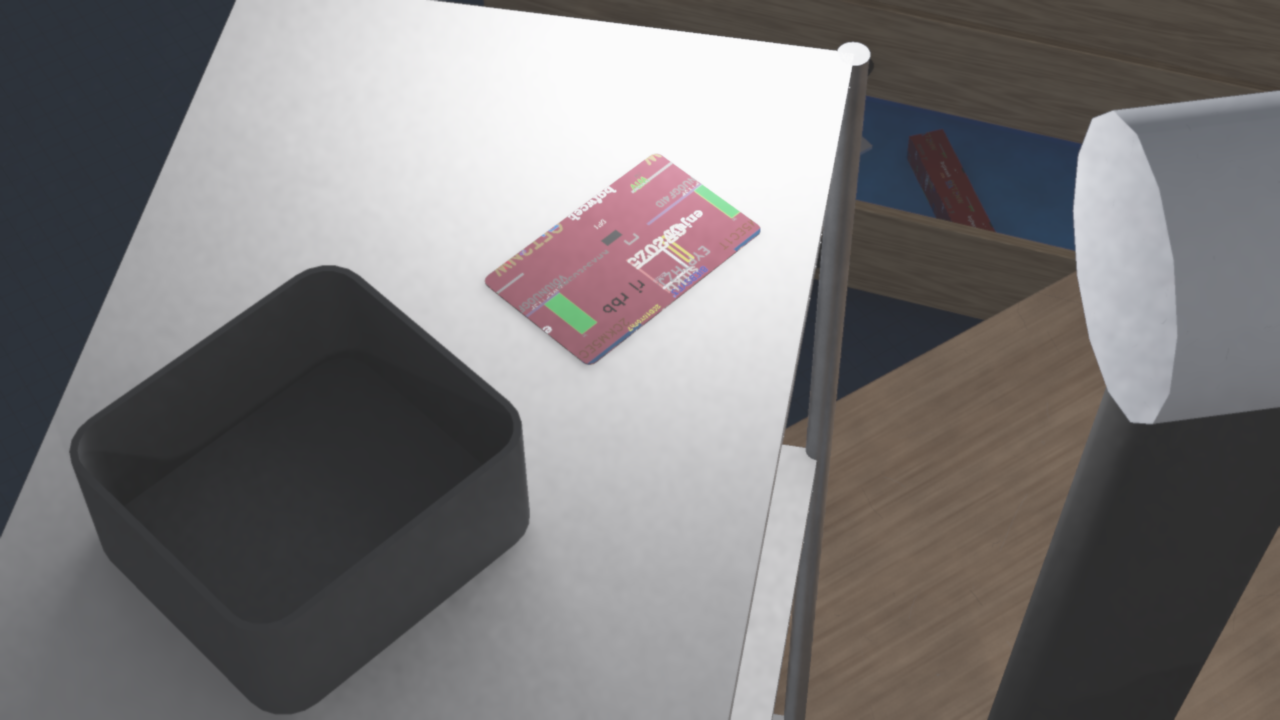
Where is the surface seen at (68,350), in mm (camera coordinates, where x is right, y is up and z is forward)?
(-646, 11, 2517)

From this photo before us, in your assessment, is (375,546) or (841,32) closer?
(375,546)

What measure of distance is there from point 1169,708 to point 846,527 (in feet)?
1.56

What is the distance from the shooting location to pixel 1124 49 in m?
2.20

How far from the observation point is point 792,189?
795 millimetres

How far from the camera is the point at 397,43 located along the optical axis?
843mm

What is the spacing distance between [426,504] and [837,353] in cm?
31.0

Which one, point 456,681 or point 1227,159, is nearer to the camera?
point 1227,159

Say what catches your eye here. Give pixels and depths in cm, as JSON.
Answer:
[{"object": "tray", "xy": [305, 485], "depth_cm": 71.4}]

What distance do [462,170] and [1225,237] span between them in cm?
30.4

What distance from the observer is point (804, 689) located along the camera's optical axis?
1205mm

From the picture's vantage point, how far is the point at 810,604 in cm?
113.5

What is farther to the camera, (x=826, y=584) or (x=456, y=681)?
(x=826, y=584)

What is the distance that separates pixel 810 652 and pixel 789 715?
0.216 feet

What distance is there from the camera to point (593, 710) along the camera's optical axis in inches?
26.23

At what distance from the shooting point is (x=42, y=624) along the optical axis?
68.7 cm

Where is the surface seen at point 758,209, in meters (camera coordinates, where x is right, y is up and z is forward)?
(0.042, 0.053, 0.789)

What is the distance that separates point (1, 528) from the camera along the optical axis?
236.9 centimetres
